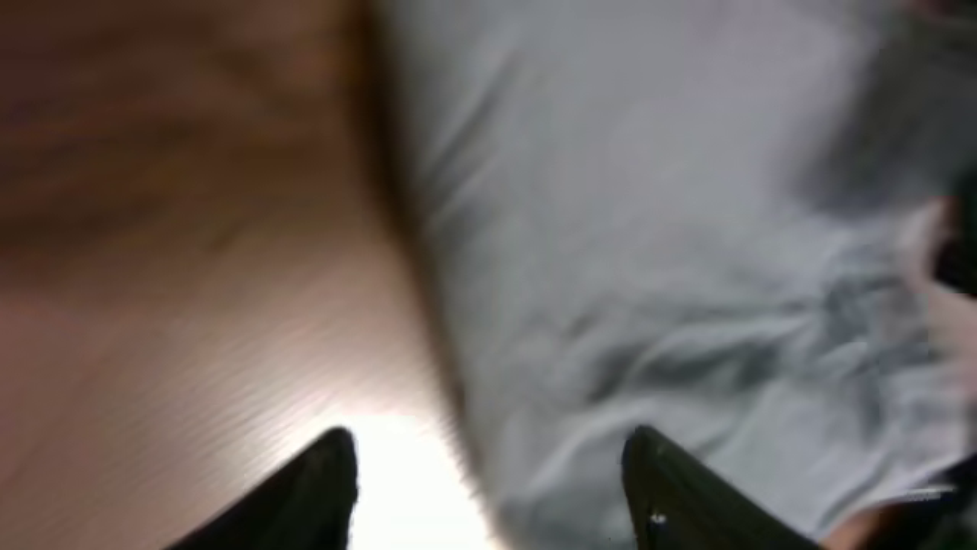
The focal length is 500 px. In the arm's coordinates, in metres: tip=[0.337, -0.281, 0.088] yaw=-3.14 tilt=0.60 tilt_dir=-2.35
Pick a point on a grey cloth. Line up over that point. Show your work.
Grey cloth: at (669, 300)
Where the gripper would land: (374, 355)
Gap right in the image ~ 0.144 m
Gap up in the image ~ 0.017 m
Image right, in the arm's axes = (cos(yaw), sin(yaw)) = (cos(-3.14), sin(-3.14)) = (-1.000, -0.002)
Image up, in the arm's axes = (-sin(yaw), cos(yaw)) = (0.002, -1.000)
Move = gap right * image right + gap up * image up = 0.144 * (-1.000, -0.002) + 0.017 * (0.002, -1.000) = (-0.144, -0.017) m
Target = tip + move = (0.337, -0.281) + (-0.144, -0.017) = (0.193, -0.298) m
Distance to move = sqrt((-0.144)**2 + (-0.017)**2) = 0.145 m
Lined up before moving (within 0.02 m)? 0.145 >= 0.02, so no
